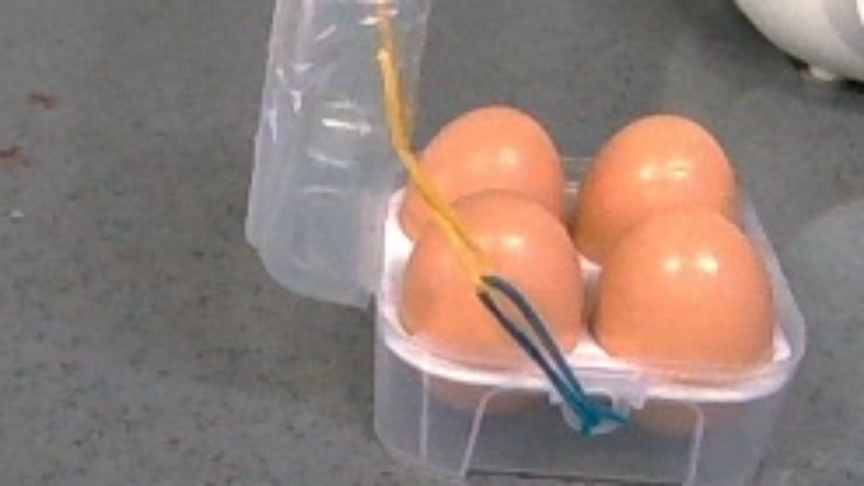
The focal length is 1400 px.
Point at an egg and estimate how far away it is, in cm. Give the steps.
Location: (659, 162)
Endpoints: (578, 203), (725, 156)
Apparent size = sqrt((725 - 578)^2 + (203 - 156)^2) = 154 px
Real size ≈ 3.9 cm
Distance from the camera = focal length * real size / apparent size = 1400 * 3.9 / 154 = 35.5 cm
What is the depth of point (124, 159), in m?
0.47
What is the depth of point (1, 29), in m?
0.56
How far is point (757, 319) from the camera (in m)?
0.32
